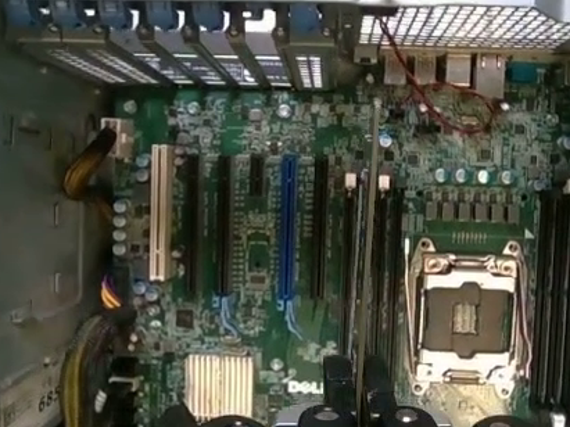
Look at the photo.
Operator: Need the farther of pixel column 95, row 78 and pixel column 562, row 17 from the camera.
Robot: That would be pixel column 95, row 78.
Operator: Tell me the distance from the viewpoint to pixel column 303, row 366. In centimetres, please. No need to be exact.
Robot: About 35 cm.
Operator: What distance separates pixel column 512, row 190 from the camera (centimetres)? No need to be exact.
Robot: Maybe 34 cm.
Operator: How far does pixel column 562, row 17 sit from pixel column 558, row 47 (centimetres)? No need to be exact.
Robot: Close to 10 cm.
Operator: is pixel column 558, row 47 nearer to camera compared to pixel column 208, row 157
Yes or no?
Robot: Yes.
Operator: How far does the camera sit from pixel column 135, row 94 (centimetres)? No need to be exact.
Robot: Around 36 cm.
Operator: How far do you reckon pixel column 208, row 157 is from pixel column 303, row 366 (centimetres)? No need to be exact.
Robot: About 15 cm.
